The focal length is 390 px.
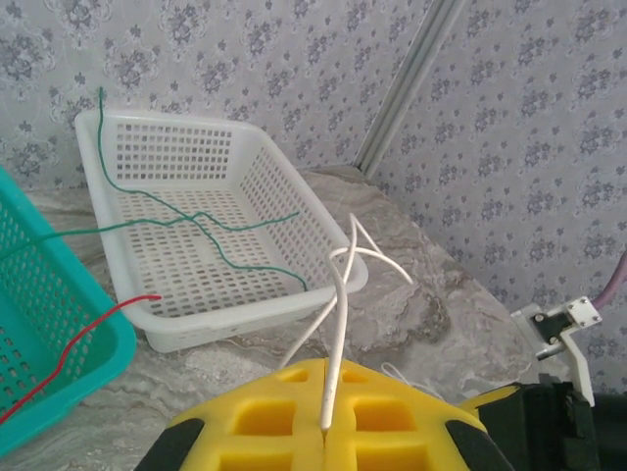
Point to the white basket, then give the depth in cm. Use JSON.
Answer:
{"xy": [235, 320], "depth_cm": 33.1}

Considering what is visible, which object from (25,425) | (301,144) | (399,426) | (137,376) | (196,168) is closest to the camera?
(399,426)

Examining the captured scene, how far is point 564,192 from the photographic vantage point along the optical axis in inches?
25.61

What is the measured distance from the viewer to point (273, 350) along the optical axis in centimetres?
44.6

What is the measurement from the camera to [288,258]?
0.536 metres

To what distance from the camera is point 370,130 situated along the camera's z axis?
2.889ft

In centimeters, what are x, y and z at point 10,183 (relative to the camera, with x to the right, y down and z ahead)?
(-28.2, -4.9, 34.8)

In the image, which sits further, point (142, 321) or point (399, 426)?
point (142, 321)

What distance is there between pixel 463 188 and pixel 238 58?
19.50 inches

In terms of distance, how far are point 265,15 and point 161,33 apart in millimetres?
150

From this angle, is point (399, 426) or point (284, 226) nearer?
point (399, 426)

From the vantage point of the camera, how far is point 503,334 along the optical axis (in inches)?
24.64

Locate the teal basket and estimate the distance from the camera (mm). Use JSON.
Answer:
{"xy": [44, 294], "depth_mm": 330}

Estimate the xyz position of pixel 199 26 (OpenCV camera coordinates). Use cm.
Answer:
(-15.5, -27.2, 49.7)

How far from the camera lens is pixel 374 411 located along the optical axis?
0.236ft

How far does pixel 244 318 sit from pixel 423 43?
2.235 feet

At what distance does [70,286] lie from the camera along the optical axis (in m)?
0.307

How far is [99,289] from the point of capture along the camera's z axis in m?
0.302

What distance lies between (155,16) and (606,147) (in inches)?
26.62

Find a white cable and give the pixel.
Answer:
[337,334]
